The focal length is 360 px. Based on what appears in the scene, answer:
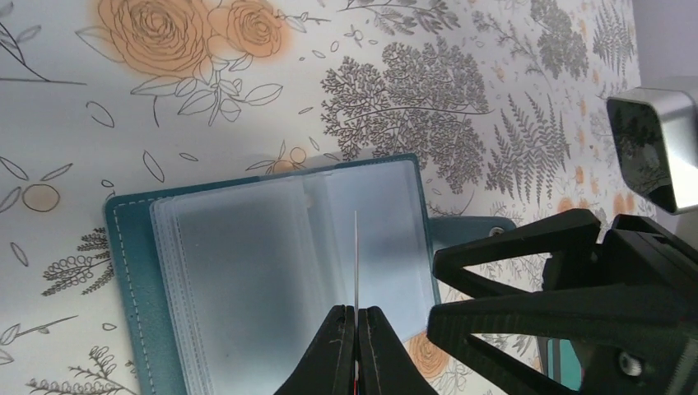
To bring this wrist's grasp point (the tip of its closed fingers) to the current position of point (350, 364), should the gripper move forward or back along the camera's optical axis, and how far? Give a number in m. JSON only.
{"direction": "back", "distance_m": 0.029}

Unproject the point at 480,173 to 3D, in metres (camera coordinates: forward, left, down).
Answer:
(0.263, -0.096, -0.017)

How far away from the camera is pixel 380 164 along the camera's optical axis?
190 millimetres

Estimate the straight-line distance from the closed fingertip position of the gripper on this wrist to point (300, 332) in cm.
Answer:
6.7

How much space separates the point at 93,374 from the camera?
0.396ft

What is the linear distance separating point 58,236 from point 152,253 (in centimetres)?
3.0

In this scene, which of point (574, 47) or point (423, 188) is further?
point (574, 47)

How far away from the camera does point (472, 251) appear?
0.18 m

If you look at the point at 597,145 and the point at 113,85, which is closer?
the point at 113,85

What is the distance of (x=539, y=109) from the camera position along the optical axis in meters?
0.33

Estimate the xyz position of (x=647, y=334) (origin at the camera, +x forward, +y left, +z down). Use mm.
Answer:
(103, -86, 40)

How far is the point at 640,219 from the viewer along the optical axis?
0.17 m

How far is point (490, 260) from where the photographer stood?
6.89 inches

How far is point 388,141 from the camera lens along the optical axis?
210 millimetres

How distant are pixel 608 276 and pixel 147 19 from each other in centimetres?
22.2

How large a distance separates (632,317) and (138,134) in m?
0.18

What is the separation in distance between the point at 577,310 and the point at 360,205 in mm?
100

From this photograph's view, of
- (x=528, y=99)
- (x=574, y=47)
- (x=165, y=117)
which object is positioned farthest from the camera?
(x=574, y=47)

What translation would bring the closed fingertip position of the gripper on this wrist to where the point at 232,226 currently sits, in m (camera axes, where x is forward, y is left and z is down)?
(0.042, 0.047, -0.023)

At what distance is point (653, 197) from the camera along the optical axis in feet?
0.45

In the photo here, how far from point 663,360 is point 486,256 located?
3.09 inches

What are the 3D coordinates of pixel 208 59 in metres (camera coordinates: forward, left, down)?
(0.151, 0.061, -0.058)

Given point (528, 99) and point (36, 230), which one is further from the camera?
point (528, 99)

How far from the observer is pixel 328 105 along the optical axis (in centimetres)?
18.6

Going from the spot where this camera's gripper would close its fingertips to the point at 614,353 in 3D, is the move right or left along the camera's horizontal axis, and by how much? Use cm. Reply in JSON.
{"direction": "right", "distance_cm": 8.3}

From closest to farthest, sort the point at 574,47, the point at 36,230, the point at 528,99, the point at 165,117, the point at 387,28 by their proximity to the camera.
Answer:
1. the point at 36,230
2. the point at 165,117
3. the point at 387,28
4. the point at 528,99
5. the point at 574,47

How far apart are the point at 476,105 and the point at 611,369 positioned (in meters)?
0.20
